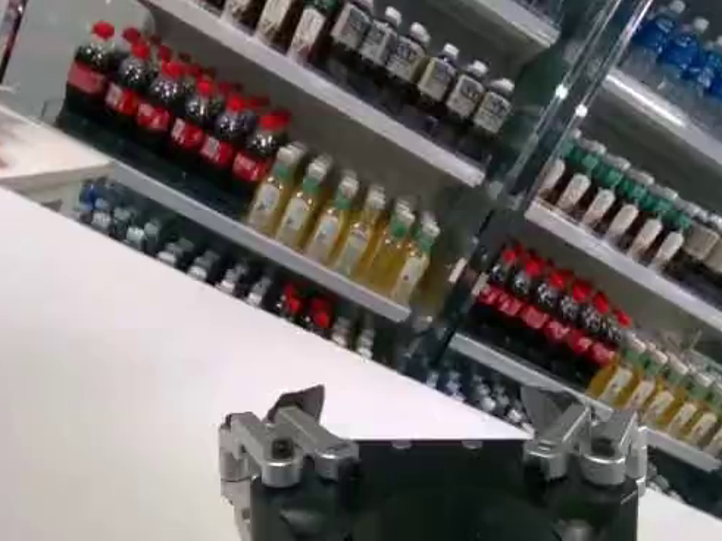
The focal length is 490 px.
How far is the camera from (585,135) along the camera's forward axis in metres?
1.24

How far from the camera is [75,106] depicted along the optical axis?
1.05 m

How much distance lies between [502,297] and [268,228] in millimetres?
574

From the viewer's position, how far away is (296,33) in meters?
1.04

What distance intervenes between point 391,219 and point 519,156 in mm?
318

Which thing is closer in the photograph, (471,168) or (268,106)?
(471,168)

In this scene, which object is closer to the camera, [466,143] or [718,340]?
[466,143]

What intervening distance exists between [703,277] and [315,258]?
1.01m

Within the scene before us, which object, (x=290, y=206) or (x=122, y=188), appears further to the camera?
(x=122, y=188)

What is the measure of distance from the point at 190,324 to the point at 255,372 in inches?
3.35

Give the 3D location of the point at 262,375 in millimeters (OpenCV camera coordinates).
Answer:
(-95, 102, 479)

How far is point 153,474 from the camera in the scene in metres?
0.32

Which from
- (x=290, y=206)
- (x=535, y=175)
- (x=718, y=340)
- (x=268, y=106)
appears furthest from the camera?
(x=718, y=340)

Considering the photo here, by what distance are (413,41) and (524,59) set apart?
30.5 centimetres

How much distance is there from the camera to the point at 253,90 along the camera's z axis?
4.304 ft

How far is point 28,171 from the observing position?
0.66m

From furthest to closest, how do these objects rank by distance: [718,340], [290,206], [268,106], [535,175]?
[718,340], [268,106], [290,206], [535,175]

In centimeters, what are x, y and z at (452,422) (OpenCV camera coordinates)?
(11.2, 18.5, 58.1)

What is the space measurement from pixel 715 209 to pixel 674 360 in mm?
459

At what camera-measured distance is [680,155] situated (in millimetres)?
1220

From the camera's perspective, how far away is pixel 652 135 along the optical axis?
1208 millimetres

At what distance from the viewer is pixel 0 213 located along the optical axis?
51.5 cm

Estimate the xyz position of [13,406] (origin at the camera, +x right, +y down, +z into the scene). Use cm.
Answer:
(-21.4, 8.5, 31.5)
